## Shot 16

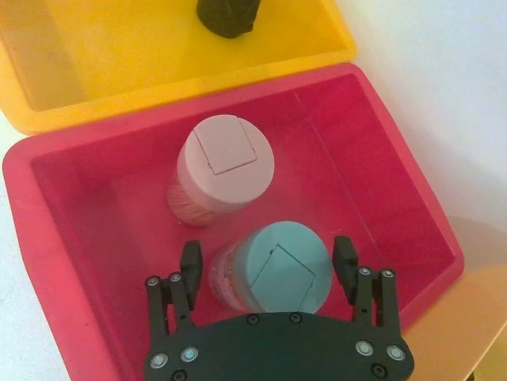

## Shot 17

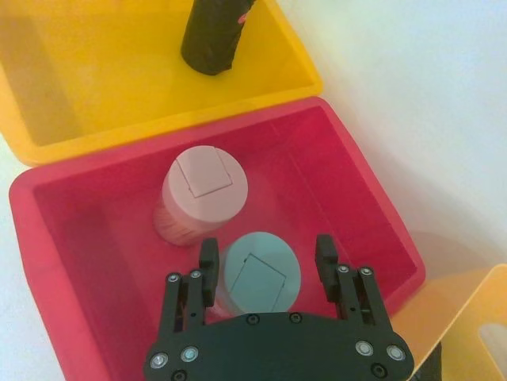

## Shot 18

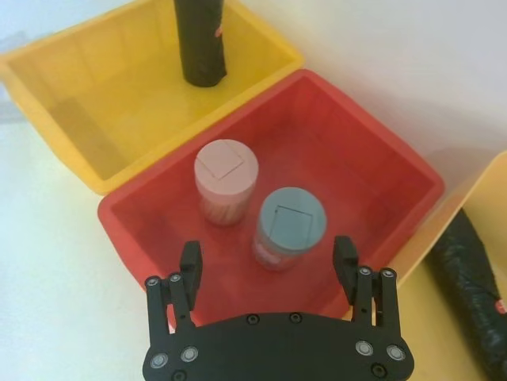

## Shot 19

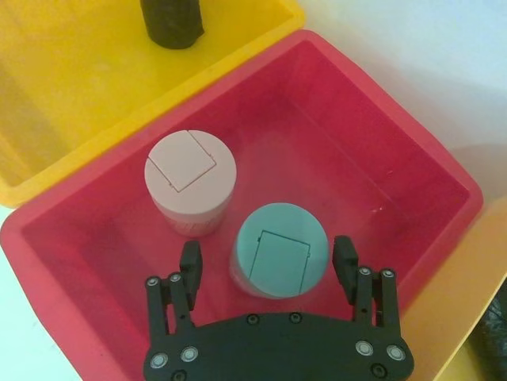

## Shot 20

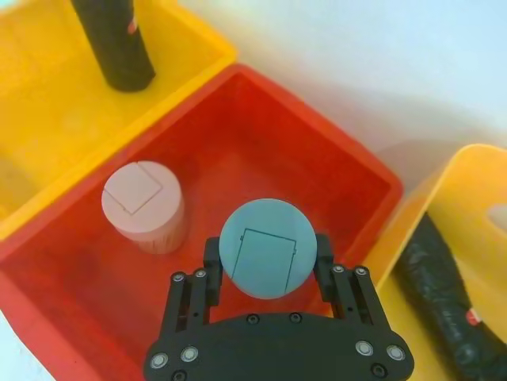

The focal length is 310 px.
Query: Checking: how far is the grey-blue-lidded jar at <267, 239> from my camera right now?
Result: About 0.158m.
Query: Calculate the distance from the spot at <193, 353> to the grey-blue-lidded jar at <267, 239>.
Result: About 0.067m.
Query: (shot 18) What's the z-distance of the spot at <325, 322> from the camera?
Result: About 0.114m.
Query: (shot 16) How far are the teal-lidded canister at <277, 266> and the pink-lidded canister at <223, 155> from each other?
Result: About 0.063m.
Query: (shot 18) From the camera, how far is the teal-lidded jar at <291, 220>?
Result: About 0.229m.
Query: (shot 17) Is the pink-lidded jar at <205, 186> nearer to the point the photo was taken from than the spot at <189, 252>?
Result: Yes.
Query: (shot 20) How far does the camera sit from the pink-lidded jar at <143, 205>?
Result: About 0.198m.
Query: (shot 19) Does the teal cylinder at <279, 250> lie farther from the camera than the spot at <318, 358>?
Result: Yes.
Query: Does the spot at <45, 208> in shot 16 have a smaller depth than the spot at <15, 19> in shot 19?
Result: Yes.
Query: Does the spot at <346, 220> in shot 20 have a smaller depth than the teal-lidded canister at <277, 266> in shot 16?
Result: No.
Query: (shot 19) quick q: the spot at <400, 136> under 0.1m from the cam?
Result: No.
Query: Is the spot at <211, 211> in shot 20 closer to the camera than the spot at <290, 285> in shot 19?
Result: No.
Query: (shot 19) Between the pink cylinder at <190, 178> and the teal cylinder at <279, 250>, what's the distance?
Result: About 0.061m.
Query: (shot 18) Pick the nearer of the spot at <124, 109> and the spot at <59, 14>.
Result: The spot at <124, 109>.
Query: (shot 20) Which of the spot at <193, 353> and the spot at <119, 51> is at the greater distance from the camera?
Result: The spot at <119, 51>.
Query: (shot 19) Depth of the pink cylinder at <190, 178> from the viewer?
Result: About 0.168m.
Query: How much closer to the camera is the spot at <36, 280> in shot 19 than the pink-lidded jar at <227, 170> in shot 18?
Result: 0.088m.
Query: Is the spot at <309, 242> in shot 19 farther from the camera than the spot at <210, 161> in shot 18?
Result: No.
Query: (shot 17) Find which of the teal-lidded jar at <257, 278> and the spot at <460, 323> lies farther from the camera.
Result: The spot at <460, 323>.
